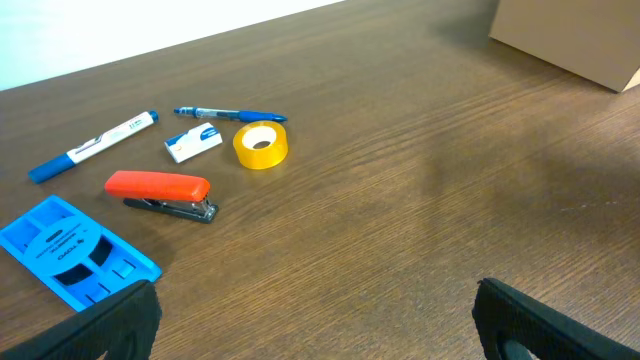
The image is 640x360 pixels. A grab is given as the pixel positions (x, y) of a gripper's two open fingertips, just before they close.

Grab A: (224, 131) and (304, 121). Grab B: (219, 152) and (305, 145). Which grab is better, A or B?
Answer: B

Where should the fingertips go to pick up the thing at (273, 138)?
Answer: [[226, 156], [296, 139]]

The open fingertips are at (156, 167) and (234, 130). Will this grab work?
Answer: Yes

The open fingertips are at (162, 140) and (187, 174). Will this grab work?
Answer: Yes

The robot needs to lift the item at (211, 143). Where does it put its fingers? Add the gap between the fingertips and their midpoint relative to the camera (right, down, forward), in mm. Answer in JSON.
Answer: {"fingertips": [[163, 160], [224, 131]], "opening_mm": 70, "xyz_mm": [-135, -38, 349]}

